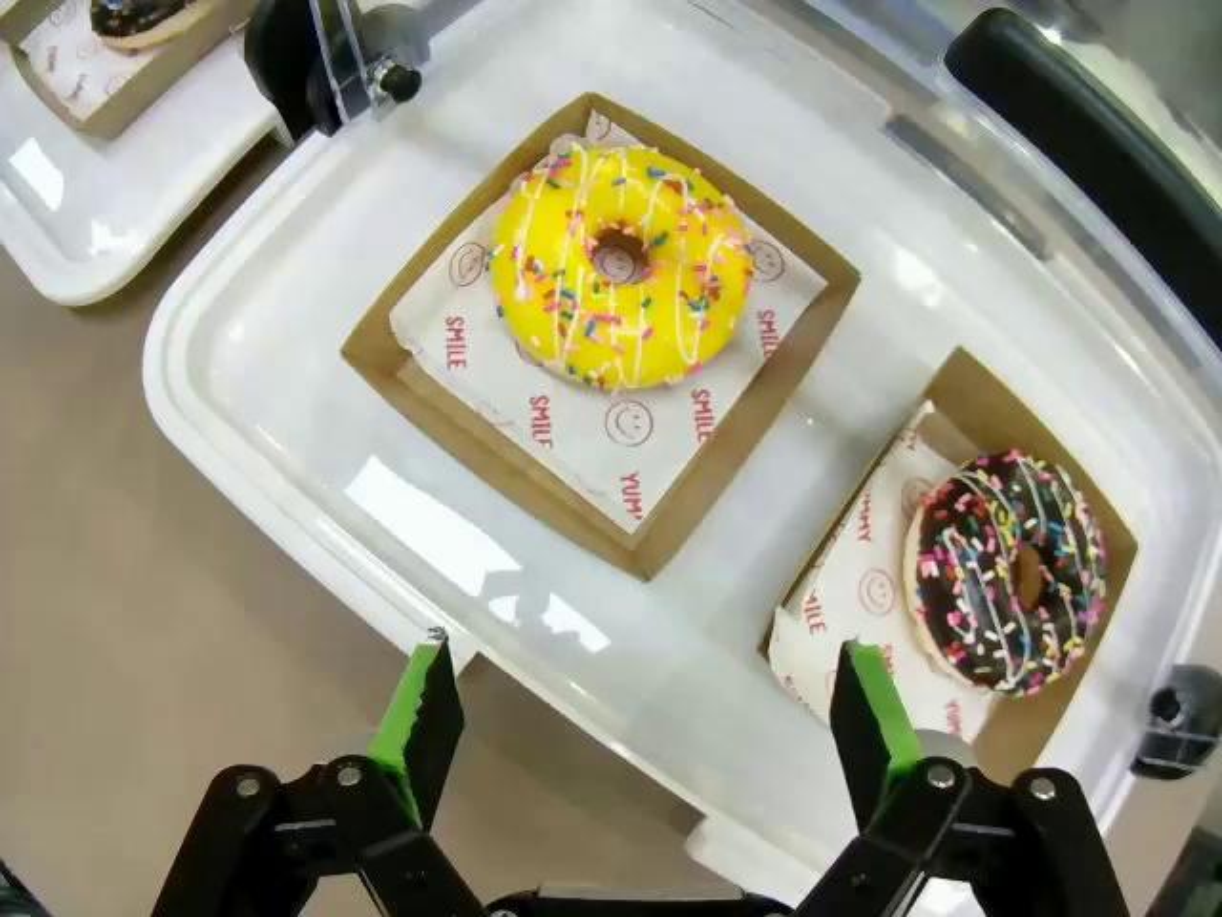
Q1. Scanning the image like a line of English text, which would you come to first, the yellow donut @ (x=646, y=333) or the sprinkled chocolate donut @ (x=1003, y=549)?
A1. The yellow donut

Q2. After releasing the yellow donut @ (x=646, y=333), which way in the camera image should the wrist move to get to the sprinkled chocolate donut @ (x=1003, y=549), left or right?
A2. Right

Q3. Suppose a toy car drives from the cardboard tray @ (x=375, y=354) straight to the photo's right side. Does it have to cross the middle of the photo?
A3. Yes

Q4. Placing a thin print of this photo face down on a lightbox and looking down through the paper, which side would the cardboard tray @ (x=375, y=354) appear on: left or right?
A4. Right

